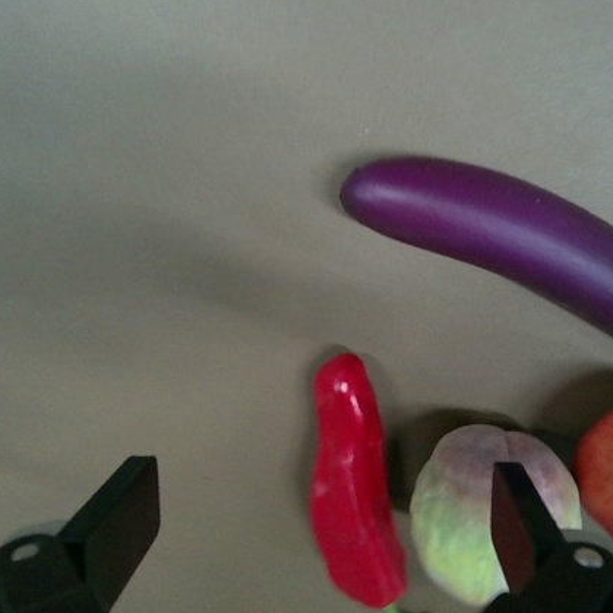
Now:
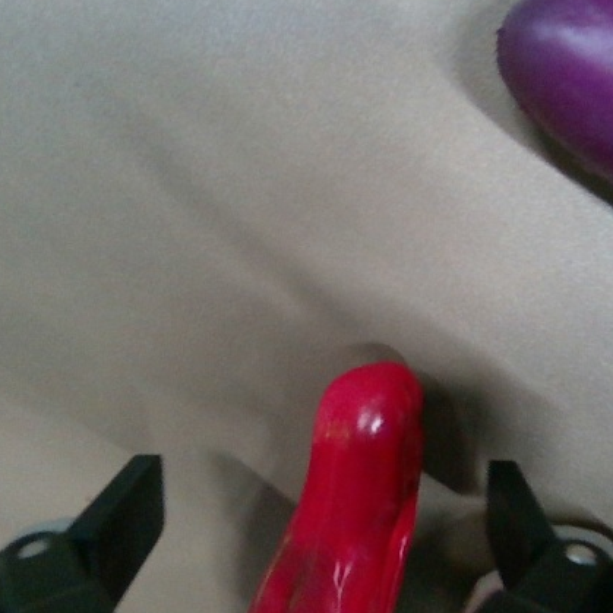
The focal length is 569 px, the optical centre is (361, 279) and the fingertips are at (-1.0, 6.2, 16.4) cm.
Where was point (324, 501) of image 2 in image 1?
[330, 435]
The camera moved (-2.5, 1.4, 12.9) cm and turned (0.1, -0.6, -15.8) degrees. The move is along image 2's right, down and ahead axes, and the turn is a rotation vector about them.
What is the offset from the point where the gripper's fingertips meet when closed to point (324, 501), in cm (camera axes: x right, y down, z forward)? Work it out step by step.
Same point in image 1: (330, 435)
Lens distortion: small
Corrected for the turn = (330, 435) rotated by (-0.1, 0.6, 15.8) degrees = (294, 422)
Disparity in y = 422 − 501 = -79 px
Pixels from centre = 422 − 279 = 143 px
Depth = (focal length × move down − pixels from centre × move ahead) ÷ disparity = (569 × 1.4 − 143 × 12.9) ÷ (-79) = (796.6 − 1844.7) ÷ (-79) = -1048.1 ÷ (-79) = 13.3 cm
Right of the camera = (x − centre x) × depth ÷ focal length = (324 − 361) × 13.3 ÷ 569 = -0.9 cm
Down from the camera = (y − centre y) × depth ÷ focal length = (501 − 279) × 13.3 ÷ 569 = 5.2 cm
From the fingertips = (right, down, depth) − fingertips = (-0.9, 5.2, 13.3) − (-1.0, 6.2, 16.4) = (0.1, -1.0, -3.1) cm
Between the fingers? maybe
